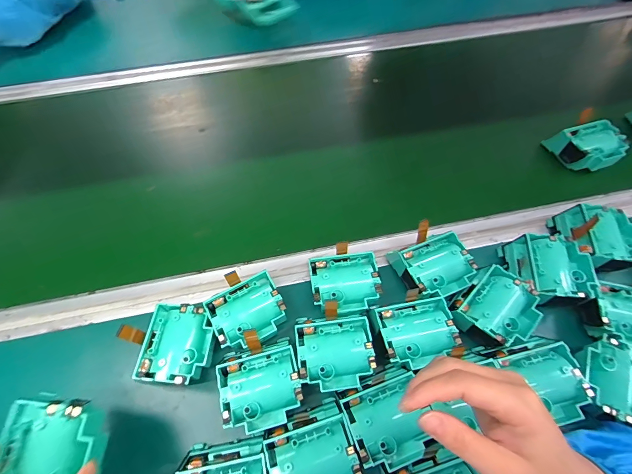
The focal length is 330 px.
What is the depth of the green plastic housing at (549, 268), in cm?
38.4
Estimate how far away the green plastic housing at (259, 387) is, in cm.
32.2
